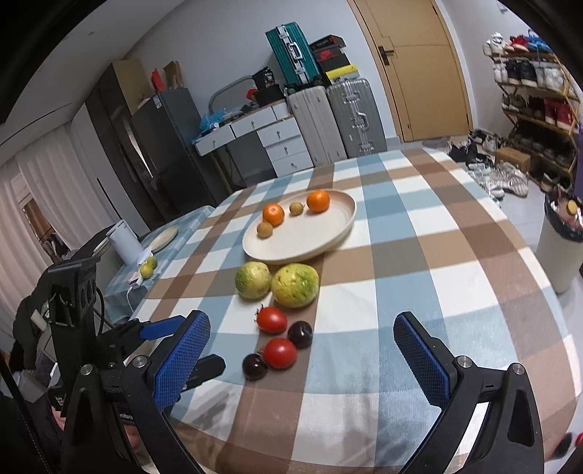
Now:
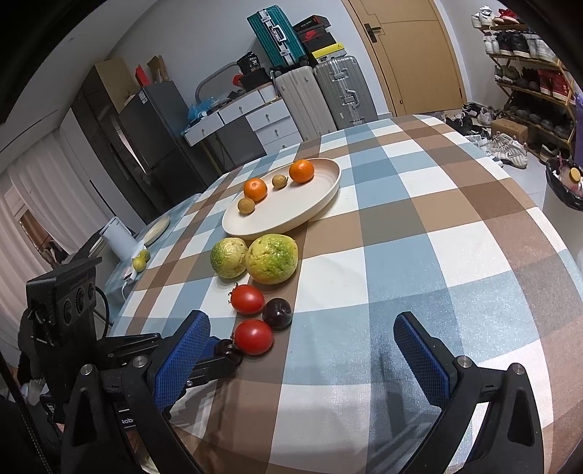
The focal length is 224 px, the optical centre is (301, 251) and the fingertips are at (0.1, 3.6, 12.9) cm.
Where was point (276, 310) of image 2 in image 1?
[301, 331]
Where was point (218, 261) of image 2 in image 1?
[244, 283]
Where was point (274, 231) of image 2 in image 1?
[296, 260]
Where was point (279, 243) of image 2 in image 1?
[304, 273]
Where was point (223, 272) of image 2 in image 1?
[247, 293]
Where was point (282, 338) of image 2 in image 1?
[303, 354]
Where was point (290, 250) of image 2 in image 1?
[313, 279]
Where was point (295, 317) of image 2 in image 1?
[315, 337]
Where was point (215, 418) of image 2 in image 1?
[240, 422]
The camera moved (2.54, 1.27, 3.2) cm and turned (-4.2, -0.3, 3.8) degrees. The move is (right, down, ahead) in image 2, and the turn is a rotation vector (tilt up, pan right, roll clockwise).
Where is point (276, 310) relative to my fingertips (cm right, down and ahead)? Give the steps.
Same point in image 1: (301, 331)
Lens distortion: small
With the camera's turn undone = (301, 331) rotated by (4.2, 0.3, -3.8) degrees = (307, 313)
Parallax in x = 307 - 276 = 31 px
Pixels from centre = 307 - 301 = 6 px
Depth = (focal length * move right - pixels from centre * move ahead) / parallax = (224 * 2.54 - 6 * 3.2) / 31 = (568.96 - 19.2) / 31 = 549.76 / 31 = 17.7 cm
Right of the camera: about -2.1 cm
Down from the camera: about 4.8 cm
From the fingertips = (right, down, depth) - fingertips = (-2.1, 4.8, 17.7) - (0.1, 3.6, 12.9) = (-2.2, 1.2, 4.8) cm
Would closing now pinch that exact spot? no
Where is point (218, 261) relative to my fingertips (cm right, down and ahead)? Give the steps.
Same point in image 1: (244, 283)
Lens distortion: too large to triangulate
Estimated depth: about 23.7 cm
Right of the camera: about -9.2 cm
Down from the camera: about 1.1 cm
From the fingertips = (right, down, depth) - fingertips = (-9.2, 1.1, 23.7) - (0.1, 3.6, 12.9) = (-9.3, -2.5, 10.8) cm
Would closing now pinch that exact spot? no
